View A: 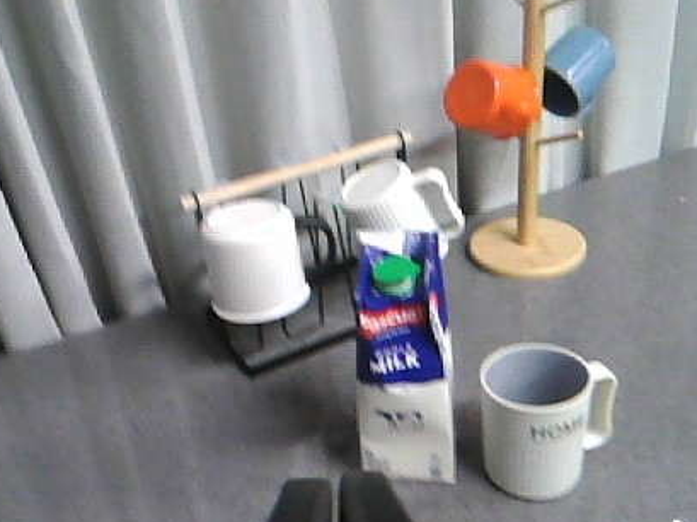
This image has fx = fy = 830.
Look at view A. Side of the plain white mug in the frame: right.
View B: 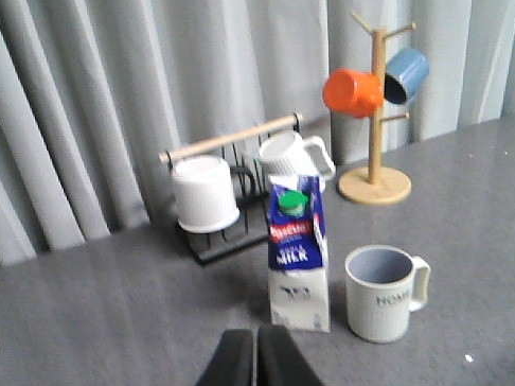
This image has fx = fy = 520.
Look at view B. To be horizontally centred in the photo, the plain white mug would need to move left.
